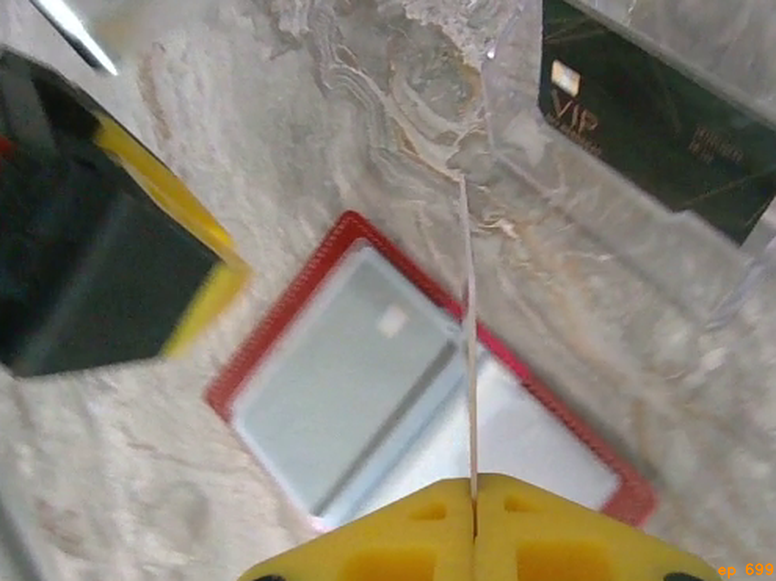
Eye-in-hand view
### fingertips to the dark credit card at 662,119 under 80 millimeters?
Nope

